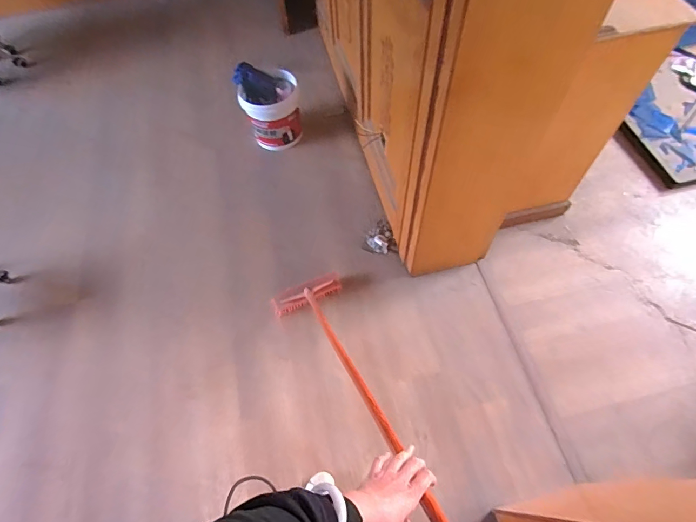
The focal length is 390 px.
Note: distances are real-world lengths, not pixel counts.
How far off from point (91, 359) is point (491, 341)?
4.613 feet

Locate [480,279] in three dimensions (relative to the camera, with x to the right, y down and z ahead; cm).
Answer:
(51.8, 7.1, 154.8)

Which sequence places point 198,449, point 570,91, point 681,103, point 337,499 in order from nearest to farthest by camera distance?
point 337,499 → point 570,91 → point 198,449 → point 681,103

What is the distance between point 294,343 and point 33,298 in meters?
1.006

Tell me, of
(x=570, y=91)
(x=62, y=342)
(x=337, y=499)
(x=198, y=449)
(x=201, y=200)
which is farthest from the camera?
(x=201, y=200)

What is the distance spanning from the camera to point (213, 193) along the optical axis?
173.2 cm

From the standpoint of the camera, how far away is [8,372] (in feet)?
4.507

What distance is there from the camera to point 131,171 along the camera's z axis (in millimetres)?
1742

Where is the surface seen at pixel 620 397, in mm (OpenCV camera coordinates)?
(880, 440, 1274)

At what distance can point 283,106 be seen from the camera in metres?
1.749

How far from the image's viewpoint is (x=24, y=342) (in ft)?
4.657

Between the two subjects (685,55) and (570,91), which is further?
(685,55)

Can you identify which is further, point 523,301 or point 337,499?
point 523,301

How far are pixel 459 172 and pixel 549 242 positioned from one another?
0.755 m

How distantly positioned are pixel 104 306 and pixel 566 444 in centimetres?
165.8

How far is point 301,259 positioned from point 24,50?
1.975 meters

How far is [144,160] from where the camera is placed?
1.794 metres

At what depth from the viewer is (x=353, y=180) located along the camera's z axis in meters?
1.693

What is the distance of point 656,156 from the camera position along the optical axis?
5.816 feet

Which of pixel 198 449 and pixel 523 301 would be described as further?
pixel 523 301

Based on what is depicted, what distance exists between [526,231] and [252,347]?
1150mm

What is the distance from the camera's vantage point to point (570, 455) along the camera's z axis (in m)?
1.185

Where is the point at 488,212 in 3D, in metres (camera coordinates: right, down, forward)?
(0.457, -0.158, 1.286)
